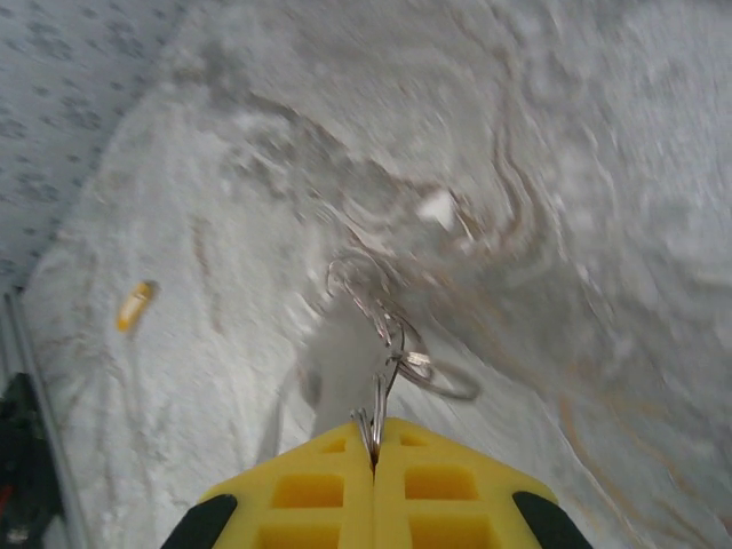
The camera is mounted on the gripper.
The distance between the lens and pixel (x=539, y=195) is 19.2 centimeters.
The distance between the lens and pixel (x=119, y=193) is 48.9 centimeters.
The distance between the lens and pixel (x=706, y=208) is 15.3 centimeters.
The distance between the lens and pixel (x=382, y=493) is 6.4 centimeters.
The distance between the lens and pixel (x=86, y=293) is 44.9 centimeters.
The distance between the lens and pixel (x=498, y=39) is 23.8 centimeters.
